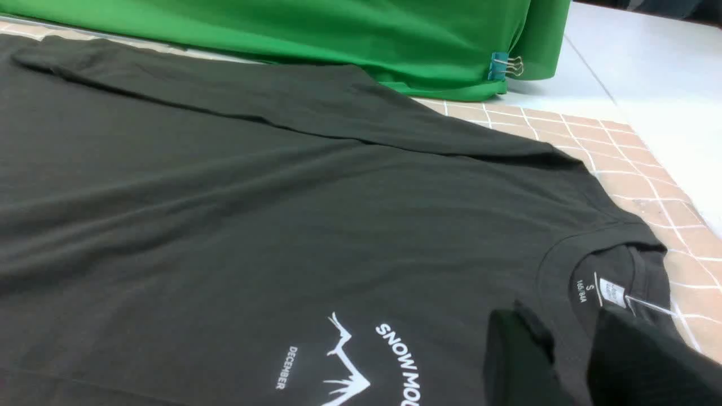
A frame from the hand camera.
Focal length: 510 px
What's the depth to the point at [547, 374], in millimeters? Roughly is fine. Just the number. 90
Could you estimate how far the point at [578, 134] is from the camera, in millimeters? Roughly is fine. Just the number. 539
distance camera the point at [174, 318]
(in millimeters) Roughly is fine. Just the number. 300
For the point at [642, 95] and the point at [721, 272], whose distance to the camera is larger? point at [642, 95]
